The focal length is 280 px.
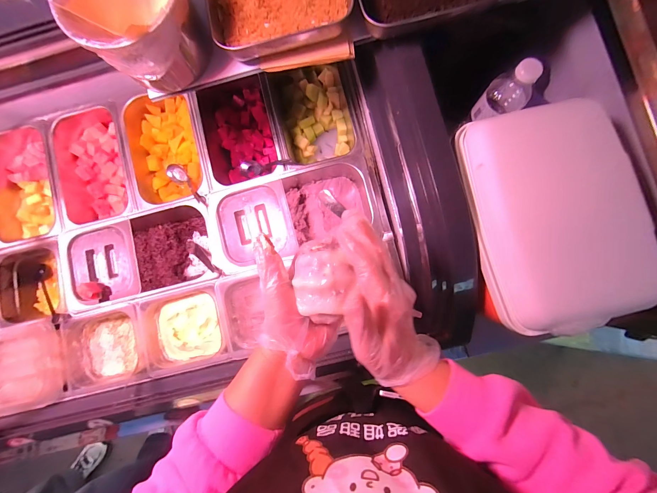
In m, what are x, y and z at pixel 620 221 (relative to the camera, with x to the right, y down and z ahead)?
(0.385, -0.033, 0.374)

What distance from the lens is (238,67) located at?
42.4cm

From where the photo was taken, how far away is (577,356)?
1.365 meters

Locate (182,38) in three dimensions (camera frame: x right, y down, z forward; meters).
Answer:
(-0.198, -0.283, 0.385)

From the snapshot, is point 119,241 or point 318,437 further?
point 119,241

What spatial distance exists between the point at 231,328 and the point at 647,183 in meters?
0.720

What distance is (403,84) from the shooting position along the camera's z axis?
41.7cm

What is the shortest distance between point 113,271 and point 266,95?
486 mm

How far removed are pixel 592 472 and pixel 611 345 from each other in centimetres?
96.5

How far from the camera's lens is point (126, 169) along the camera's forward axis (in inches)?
23.94

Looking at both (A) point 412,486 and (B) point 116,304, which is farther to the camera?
(B) point 116,304

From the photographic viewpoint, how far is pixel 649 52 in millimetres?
383

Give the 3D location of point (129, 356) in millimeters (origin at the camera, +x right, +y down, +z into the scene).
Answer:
(-430, 238, 612)

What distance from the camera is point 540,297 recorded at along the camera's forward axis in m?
0.388

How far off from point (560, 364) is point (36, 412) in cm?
193.3

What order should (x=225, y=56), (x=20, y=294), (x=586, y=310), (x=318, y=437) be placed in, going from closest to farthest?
(x=318, y=437)
(x=586, y=310)
(x=225, y=56)
(x=20, y=294)

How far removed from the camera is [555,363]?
4.616ft

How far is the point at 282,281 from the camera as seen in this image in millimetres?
311

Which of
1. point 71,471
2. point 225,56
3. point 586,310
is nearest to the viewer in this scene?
point 586,310

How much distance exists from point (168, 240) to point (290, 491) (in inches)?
23.27

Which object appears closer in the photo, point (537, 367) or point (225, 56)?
point (225, 56)

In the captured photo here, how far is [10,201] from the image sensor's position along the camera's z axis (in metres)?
0.667

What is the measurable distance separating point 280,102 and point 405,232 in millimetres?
418
